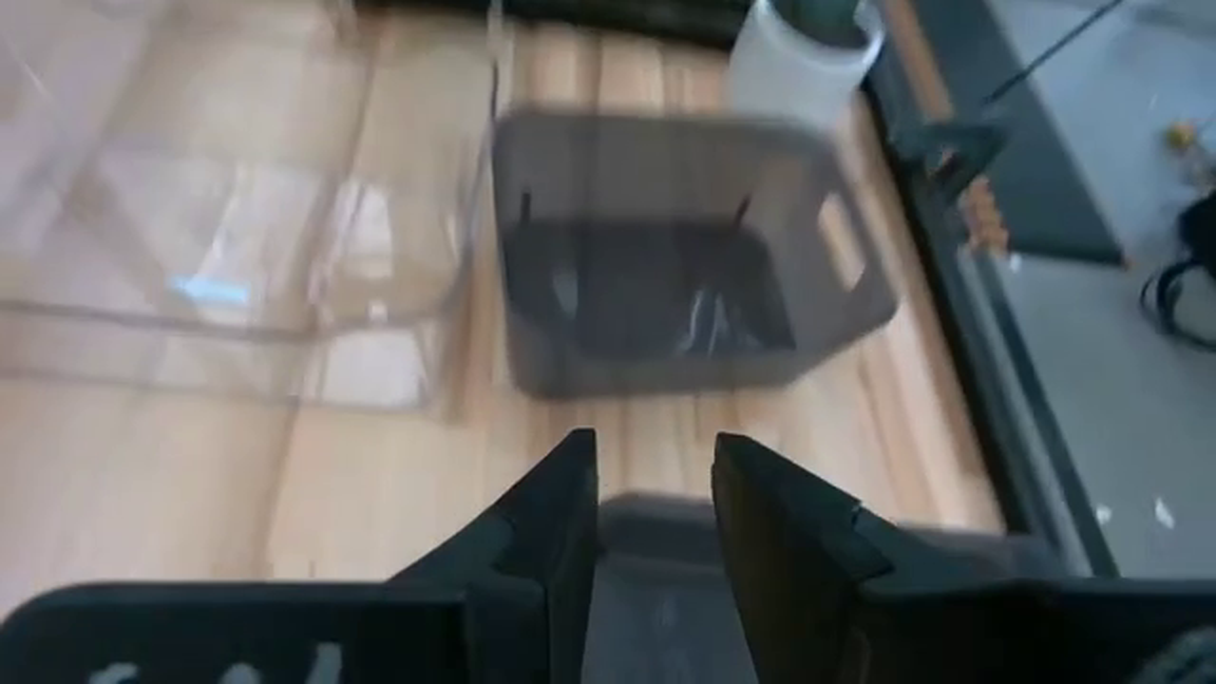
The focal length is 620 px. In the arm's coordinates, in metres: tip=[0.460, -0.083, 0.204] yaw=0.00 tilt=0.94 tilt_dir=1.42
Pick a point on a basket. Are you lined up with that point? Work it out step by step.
Basket: at (648, 582)
Spot straight below the gripper: (535, 623)
Gap right in the image: about 0.054 m
Gap up in the image: about 0.020 m
Image right, in the arm's axes = (cos(yaw), sin(yaw)) = (cos(0.00), sin(0.00)) = (1.000, 0.000)
Image up, in the arm's axes = (-sin(yaw), cos(yaw)) = (0.000, 1.000)
Move = gap right * image right + gap up * image up = 0.054 * (1.000, 0.000) + 0.020 * (0.000, 1.000) = (0.054, 0.020) m
Goal = tip + move = (0.460, -0.083) + (0.054, 0.020) = (0.514, -0.063) m
Length of the move = sqrt(0.054^2 + 0.020^2) = 0.058 m
Lined up (within 0.02 m)? 0.058 >= 0.02, so no
